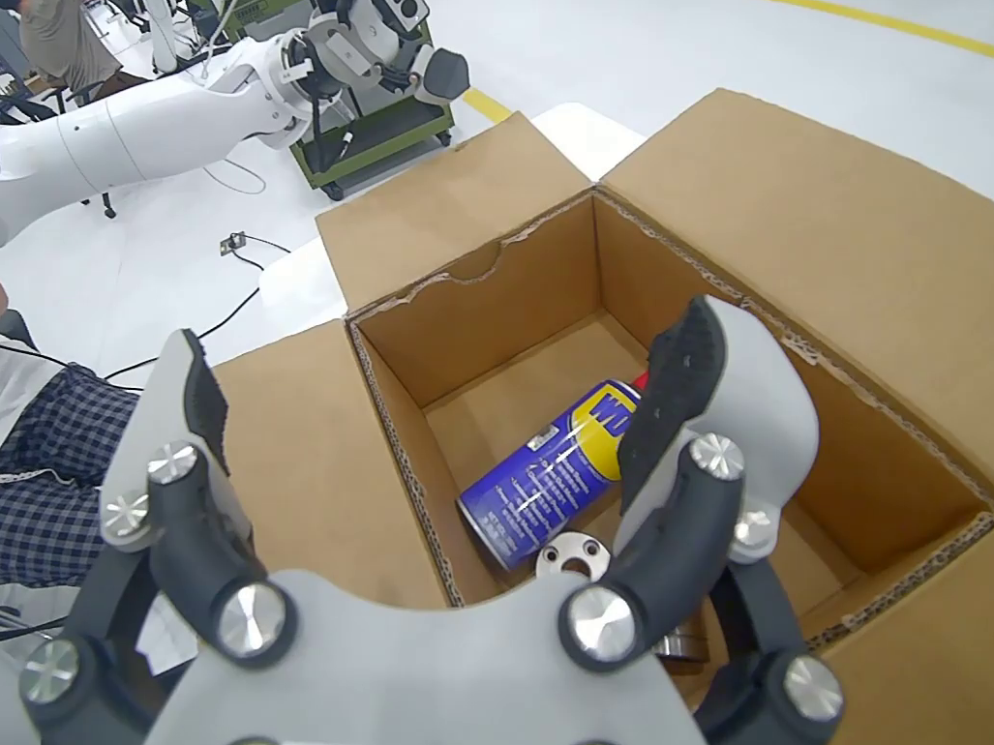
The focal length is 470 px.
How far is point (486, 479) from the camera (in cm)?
35.7
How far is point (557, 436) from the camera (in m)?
0.35
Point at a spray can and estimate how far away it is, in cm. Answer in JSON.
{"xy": [555, 474], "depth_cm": 33.9}
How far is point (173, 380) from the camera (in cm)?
9.6
